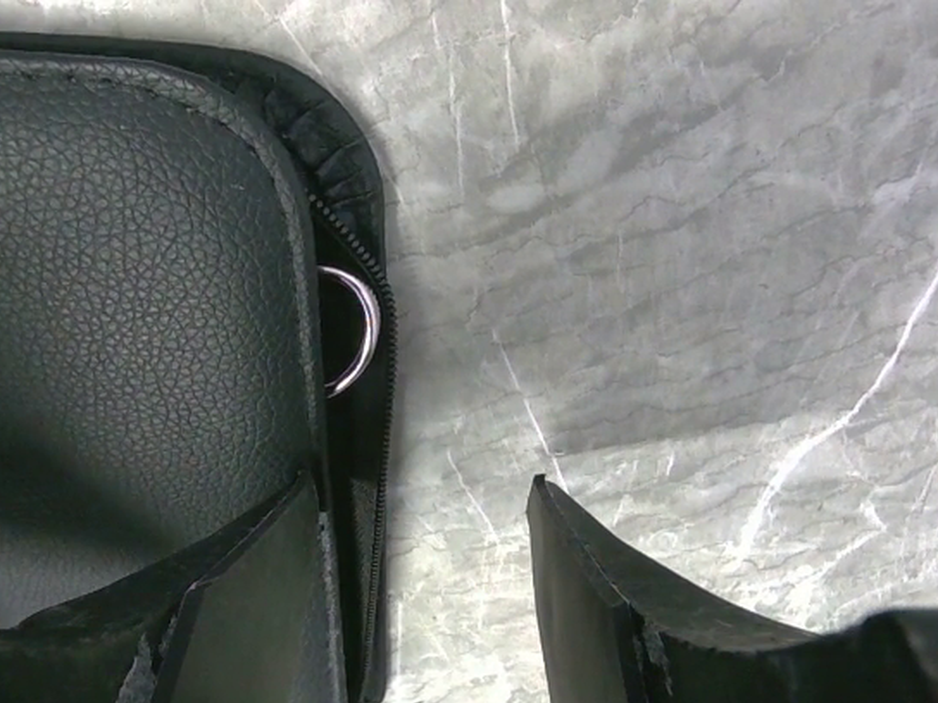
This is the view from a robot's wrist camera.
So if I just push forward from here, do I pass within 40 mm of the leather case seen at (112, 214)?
No.
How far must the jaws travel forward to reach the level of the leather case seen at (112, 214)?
20 mm.
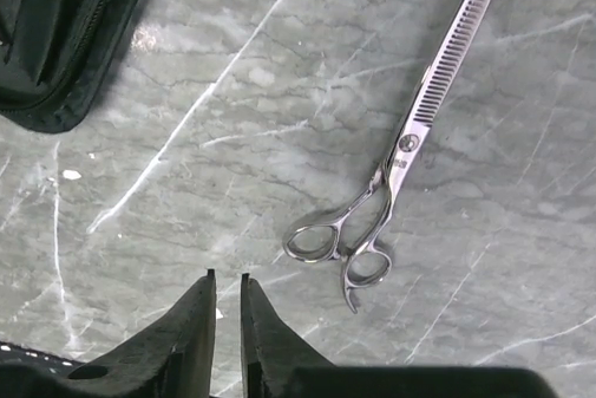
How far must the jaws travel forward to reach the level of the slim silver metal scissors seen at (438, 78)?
76 mm.
